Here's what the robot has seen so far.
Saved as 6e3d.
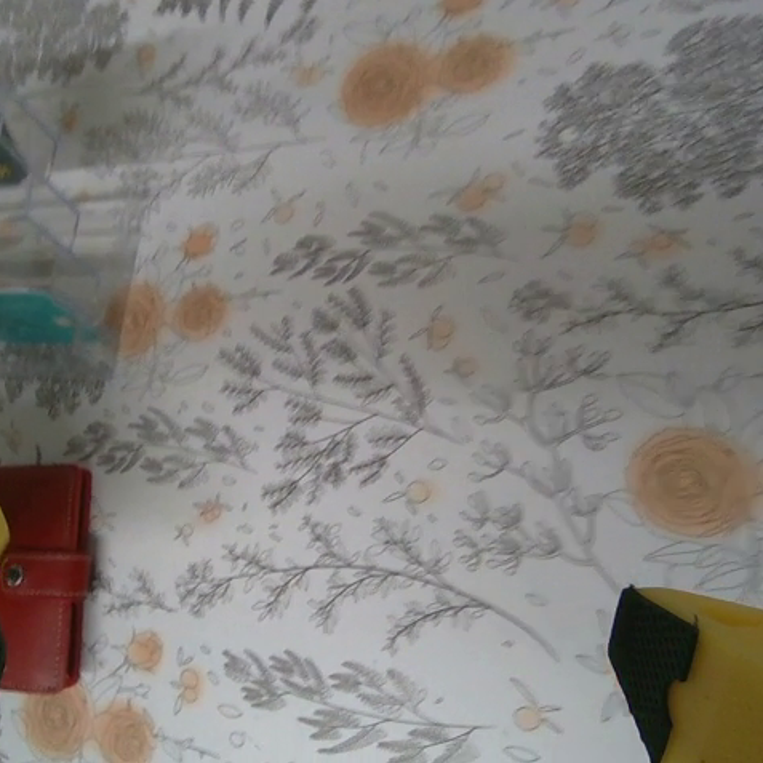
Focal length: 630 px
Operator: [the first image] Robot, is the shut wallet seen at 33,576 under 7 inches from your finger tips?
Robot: no
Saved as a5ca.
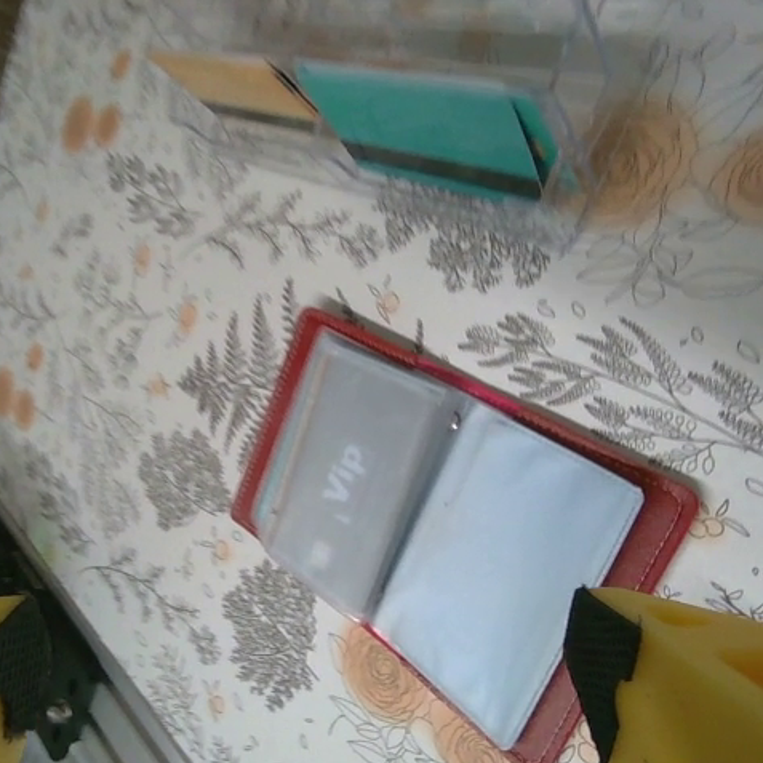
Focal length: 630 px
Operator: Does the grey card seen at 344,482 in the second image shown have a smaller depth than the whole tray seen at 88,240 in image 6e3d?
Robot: yes
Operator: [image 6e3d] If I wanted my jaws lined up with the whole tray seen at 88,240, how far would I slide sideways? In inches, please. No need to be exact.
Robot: 5 inches left
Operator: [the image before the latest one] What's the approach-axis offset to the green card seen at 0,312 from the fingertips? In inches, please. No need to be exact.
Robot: approx. 9 inches
